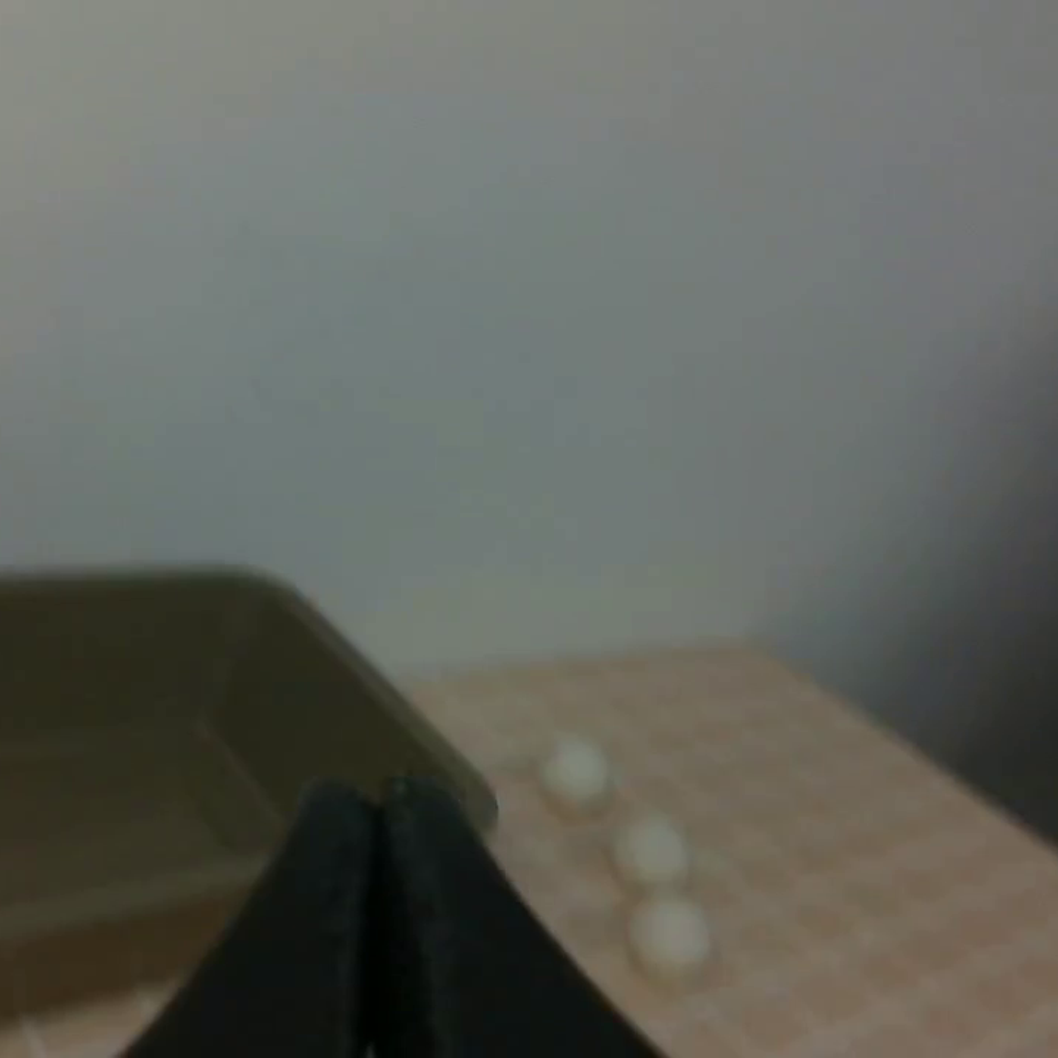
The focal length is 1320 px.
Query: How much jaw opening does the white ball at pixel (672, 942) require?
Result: 1.4 in
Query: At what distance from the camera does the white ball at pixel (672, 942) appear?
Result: 23.9 in
